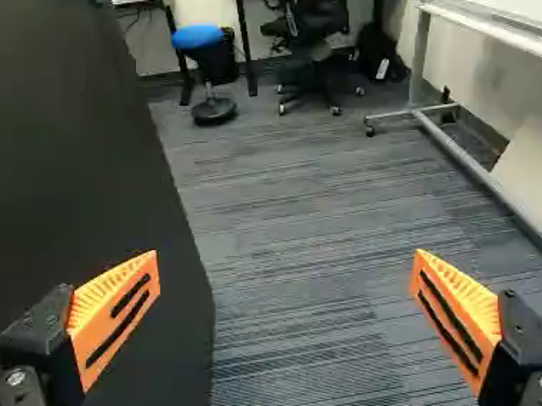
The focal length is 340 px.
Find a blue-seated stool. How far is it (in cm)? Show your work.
Location: (208, 43)
Edges: (201, 25), (213, 123)
Apparent size = sqrt((213 - 201)^2 + (123 - 25)^2) = 99 px
Actual size: about 60.8 cm
Depth = focal length * actual size / apparent size = 340 * 60.8 / 99 = 208.8 cm
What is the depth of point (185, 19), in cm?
288.1
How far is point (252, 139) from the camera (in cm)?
215.0
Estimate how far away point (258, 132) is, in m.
2.220
